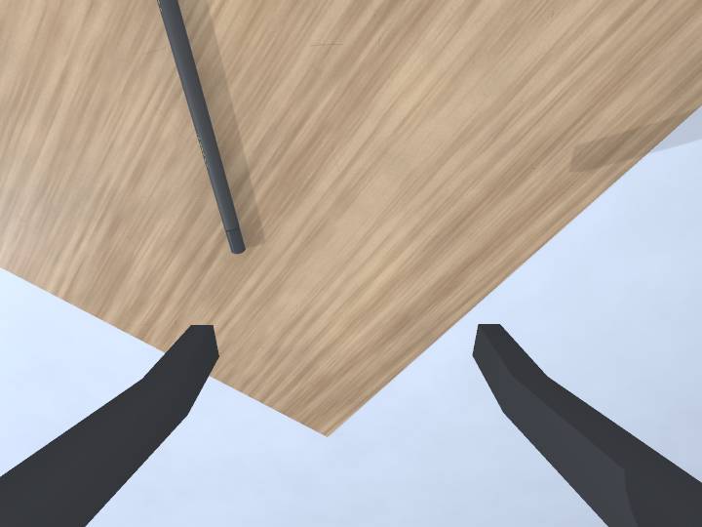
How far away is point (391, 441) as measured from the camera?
0.884ft

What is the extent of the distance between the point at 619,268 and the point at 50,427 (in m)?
0.422

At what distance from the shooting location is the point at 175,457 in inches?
10.58

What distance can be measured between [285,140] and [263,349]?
0.137 meters

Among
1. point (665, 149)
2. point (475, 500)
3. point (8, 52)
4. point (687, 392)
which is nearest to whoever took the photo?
point (8, 52)

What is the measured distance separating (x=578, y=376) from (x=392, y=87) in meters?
0.244

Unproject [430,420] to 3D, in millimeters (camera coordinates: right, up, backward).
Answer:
(63, -125, -260)

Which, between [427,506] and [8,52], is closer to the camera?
[8,52]

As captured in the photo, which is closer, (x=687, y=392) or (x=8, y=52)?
(x=8, y=52)

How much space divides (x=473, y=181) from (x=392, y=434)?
0.207 metres

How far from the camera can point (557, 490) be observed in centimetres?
30.6

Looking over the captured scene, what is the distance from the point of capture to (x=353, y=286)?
8.07 inches

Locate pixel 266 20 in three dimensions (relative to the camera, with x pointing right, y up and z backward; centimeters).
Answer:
(-3.8, 10.9, -14.6)

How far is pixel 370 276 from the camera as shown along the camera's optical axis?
0.664ft

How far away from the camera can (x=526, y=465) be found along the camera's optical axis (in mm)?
288

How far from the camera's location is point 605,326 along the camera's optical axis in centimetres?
22.6

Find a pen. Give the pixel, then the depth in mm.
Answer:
(201, 119), 155 mm

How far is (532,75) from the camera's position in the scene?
0.159 meters
